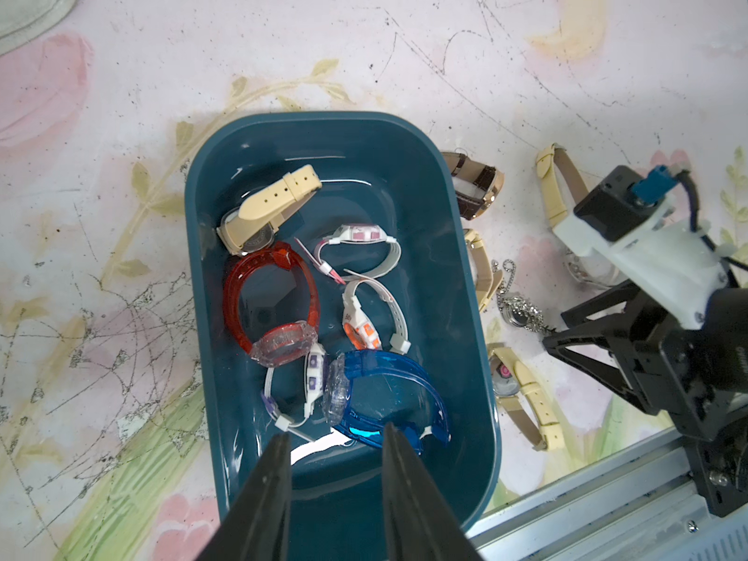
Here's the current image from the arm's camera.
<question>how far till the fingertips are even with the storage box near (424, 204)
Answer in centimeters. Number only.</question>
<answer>16.2</answer>
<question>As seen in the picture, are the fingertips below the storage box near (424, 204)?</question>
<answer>yes</answer>
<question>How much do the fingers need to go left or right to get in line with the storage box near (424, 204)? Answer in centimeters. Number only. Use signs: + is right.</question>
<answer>6.3</answer>
